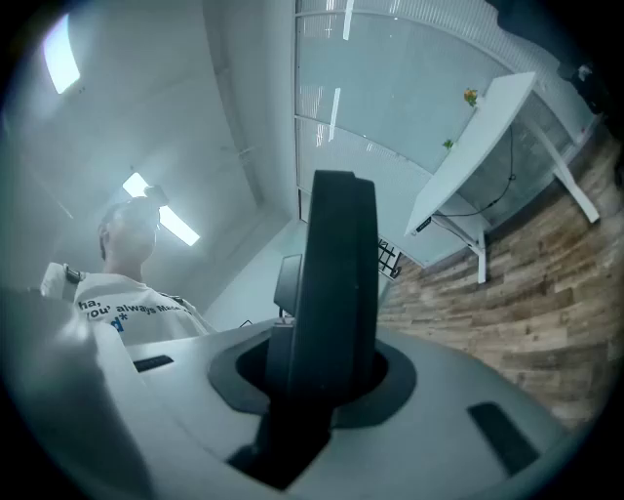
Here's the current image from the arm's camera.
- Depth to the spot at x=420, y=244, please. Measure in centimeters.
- 158.6 cm or so.
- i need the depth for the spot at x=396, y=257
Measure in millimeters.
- Looks like 2905 mm.
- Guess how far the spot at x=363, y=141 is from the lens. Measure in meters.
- I'd say 1.170 m.
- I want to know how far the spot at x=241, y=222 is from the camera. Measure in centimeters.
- 316.5 cm, roughly.
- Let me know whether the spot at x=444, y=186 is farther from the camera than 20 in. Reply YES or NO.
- YES.
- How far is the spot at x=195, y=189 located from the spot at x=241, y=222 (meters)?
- Close to 1.365 m.
